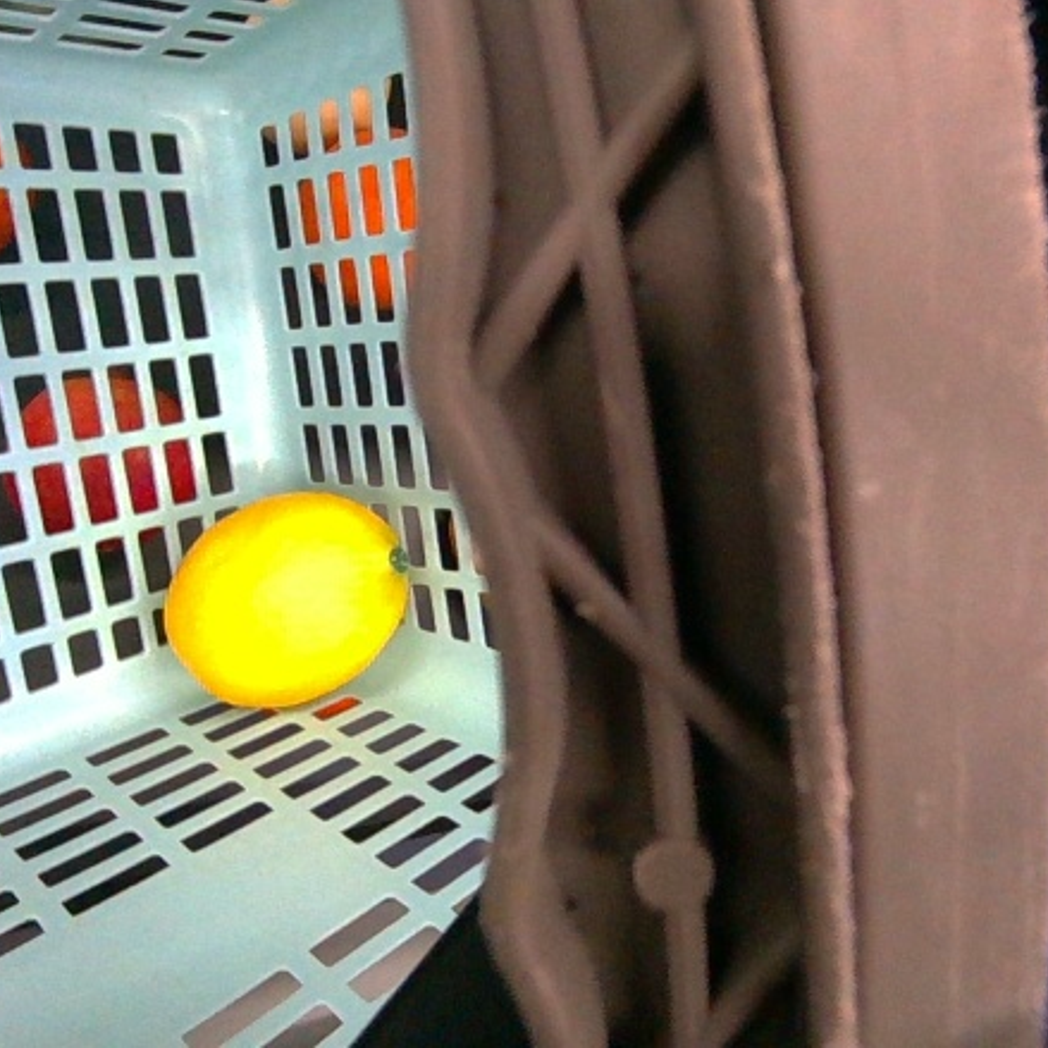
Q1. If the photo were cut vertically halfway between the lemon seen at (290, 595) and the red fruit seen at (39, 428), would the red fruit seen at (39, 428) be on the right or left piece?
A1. left

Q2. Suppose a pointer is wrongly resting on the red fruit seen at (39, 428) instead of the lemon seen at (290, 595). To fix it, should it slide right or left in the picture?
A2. right

